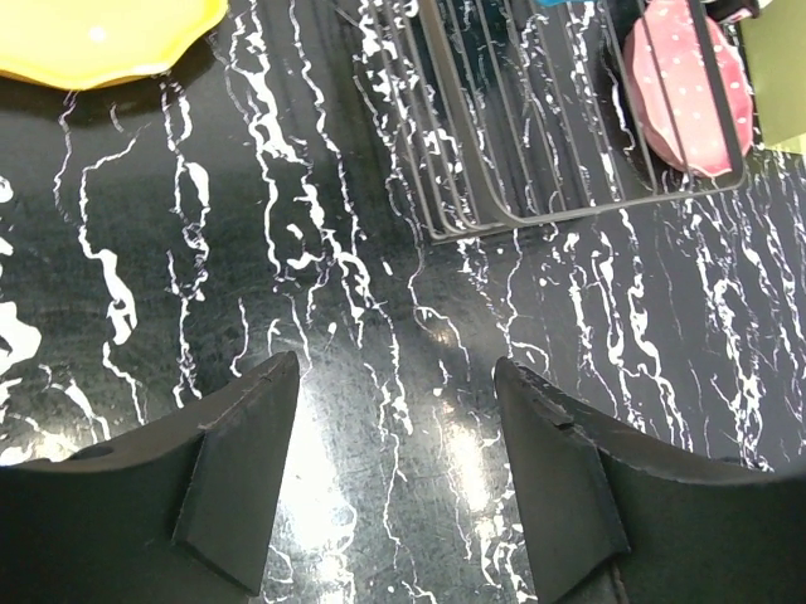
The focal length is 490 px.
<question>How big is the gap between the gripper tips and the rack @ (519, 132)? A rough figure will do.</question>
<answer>about 338 mm</answer>
